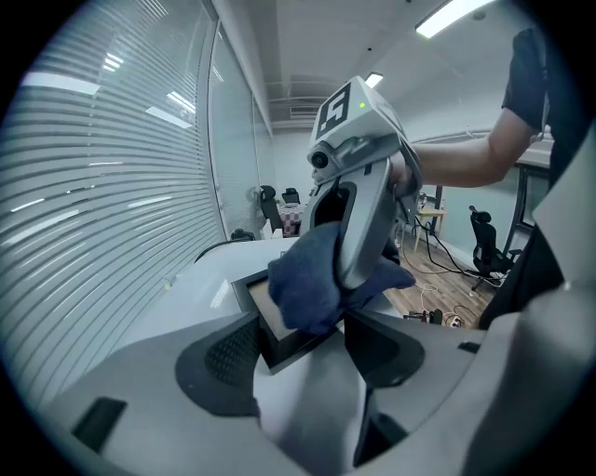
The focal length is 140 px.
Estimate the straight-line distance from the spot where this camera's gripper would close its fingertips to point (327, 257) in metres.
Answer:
0.043

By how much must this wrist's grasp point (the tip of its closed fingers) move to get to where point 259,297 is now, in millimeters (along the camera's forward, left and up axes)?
(29, 50, -9)

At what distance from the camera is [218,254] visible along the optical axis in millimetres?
269

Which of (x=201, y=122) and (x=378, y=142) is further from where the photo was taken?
(x=201, y=122)

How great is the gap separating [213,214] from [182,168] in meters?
0.272

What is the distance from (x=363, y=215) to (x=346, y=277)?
4.9 cm

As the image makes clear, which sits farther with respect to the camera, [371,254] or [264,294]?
[264,294]

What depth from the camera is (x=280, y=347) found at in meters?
0.087

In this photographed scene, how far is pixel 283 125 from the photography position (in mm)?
2821

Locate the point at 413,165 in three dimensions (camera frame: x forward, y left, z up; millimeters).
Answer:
(110, -116, 75)

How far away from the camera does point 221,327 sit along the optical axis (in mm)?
43

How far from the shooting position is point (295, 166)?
3.210 meters

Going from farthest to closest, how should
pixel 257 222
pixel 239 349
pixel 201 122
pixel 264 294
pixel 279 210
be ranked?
pixel 279 210, pixel 257 222, pixel 201 122, pixel 264 294, pixel 239 349

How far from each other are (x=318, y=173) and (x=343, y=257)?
103 mm

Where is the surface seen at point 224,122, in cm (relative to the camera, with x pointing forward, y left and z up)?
(69.5, 48.7, 76.5)

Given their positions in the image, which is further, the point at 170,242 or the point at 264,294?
the point at 170,242

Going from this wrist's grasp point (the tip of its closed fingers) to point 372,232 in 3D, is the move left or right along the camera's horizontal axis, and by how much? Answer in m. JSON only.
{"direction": "right", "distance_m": 0.048}

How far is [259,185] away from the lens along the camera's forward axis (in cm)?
164.9

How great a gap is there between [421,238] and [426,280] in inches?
57.17

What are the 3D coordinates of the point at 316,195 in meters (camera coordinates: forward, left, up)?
(0.156, -0.019, 0.049)

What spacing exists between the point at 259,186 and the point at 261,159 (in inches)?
18.50

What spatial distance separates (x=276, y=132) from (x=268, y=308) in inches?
157.31

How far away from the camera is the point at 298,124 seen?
2.811 meters

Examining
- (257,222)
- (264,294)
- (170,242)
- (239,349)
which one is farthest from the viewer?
(257,222)

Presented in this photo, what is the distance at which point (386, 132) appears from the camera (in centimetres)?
10.4

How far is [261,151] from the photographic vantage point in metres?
1.772

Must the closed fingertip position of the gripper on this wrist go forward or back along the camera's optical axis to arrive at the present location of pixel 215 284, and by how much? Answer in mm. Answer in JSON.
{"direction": "forward", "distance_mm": 68}
